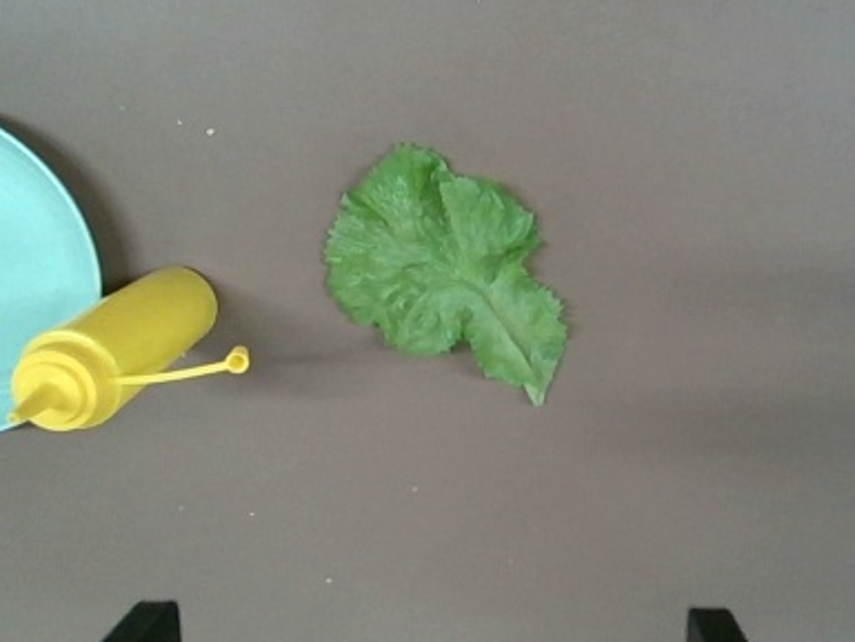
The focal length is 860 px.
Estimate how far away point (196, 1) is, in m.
0.468
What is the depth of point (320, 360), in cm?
52.4
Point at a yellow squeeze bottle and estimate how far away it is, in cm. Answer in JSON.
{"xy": [89, 365], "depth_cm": 37.1}
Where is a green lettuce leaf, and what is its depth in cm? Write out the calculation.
Pixel: (431, 245)
Opposite edges: (335, 217), (560, 307)
Size in the image = √((560 - 335)² + (307 - 217)²) = 242 px
Physical size ≈ 14.1 cm
Depth = focal length · physical size / size in the image = 860 · 14.1 / 242 = 50.1 cm
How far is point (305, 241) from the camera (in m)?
0.504
